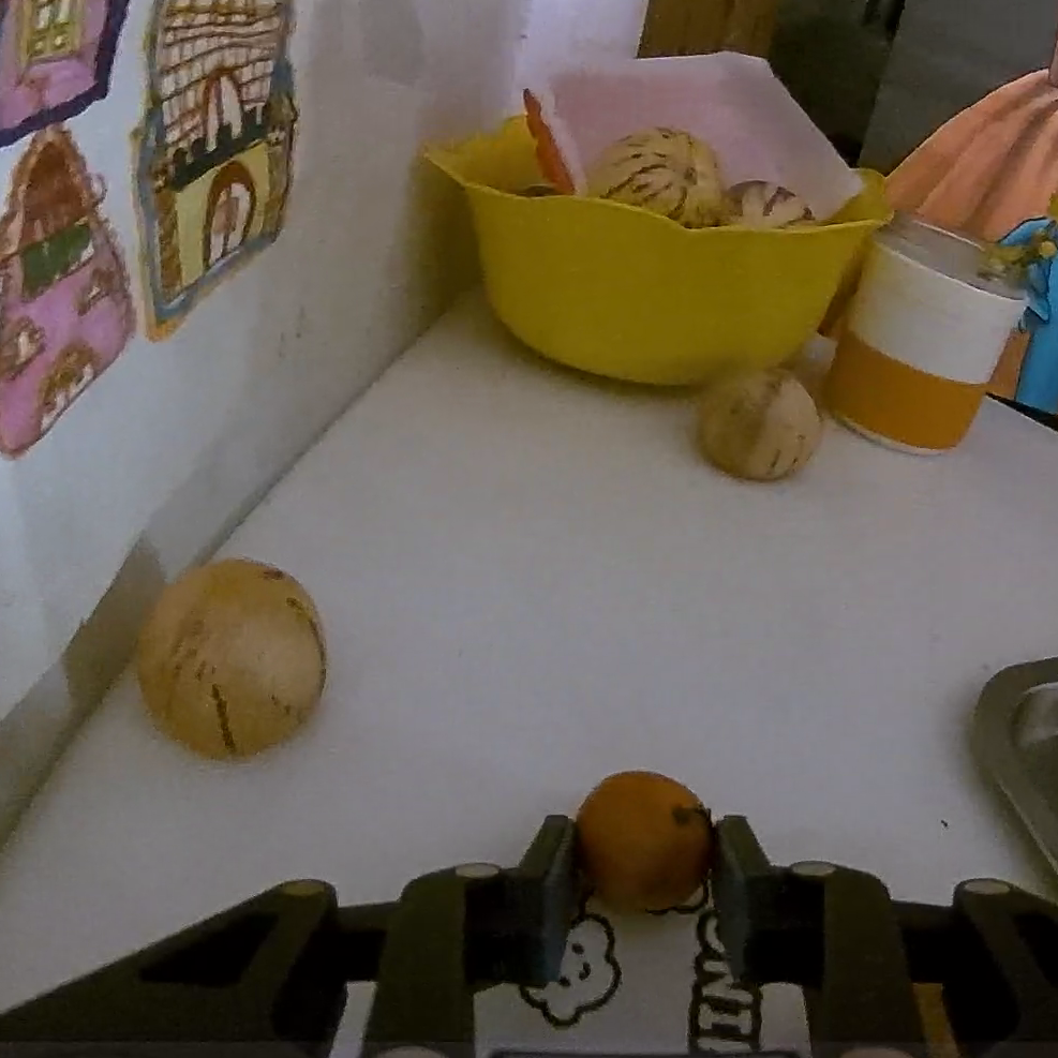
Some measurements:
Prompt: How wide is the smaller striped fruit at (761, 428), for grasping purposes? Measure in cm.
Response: 5.1 cm

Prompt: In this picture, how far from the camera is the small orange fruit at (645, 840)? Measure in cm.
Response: 14.3 cm

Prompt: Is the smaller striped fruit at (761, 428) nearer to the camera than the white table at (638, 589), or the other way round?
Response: the white table

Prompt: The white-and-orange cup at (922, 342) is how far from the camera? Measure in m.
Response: 0.326 m

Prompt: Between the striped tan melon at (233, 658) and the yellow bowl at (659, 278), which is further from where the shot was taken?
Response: the yellow bowl

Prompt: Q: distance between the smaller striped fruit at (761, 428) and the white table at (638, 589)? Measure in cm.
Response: 9.2 cm

